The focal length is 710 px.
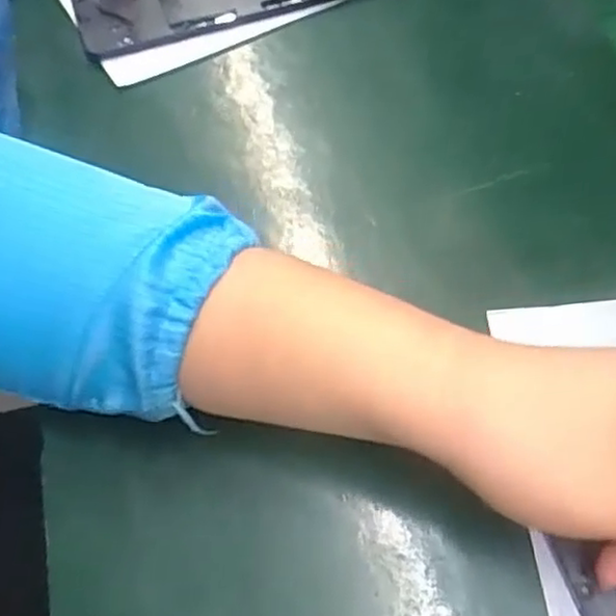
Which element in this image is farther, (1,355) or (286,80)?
(286,80)

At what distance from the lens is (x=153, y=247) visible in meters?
0.30

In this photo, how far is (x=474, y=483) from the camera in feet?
0.86

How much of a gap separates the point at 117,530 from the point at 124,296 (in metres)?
0.11

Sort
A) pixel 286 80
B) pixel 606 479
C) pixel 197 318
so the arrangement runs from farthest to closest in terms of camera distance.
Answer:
pixel 286 80, pixel 197 318, pixel 606 479

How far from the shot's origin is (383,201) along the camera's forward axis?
1.322 feet

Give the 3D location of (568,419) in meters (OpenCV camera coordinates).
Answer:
(0.095, 0.041, 0.253)

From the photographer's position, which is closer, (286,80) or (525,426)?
(525,426)

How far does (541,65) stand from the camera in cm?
43.8

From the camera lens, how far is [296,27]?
47.9cm

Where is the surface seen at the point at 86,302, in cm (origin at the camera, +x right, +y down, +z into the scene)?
(-8.9, -0.3, 29.9)

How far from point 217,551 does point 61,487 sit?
7.5cm

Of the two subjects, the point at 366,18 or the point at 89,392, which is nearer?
the point at 89,392

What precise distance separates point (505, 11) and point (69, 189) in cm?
31.8

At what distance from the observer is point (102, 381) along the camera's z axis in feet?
1.02

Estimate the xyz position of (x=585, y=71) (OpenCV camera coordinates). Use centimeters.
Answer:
(18.2, -15.6, 43.8)

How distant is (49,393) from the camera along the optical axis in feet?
1.08

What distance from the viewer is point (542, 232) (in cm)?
38.9

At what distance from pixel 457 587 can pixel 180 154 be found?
0.29 m

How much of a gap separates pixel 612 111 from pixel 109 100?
32.0 centimetres

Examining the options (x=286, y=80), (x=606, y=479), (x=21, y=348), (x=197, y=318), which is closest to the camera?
(x=606, y=479)

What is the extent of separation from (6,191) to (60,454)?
0.12m

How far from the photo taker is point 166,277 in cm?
29.6
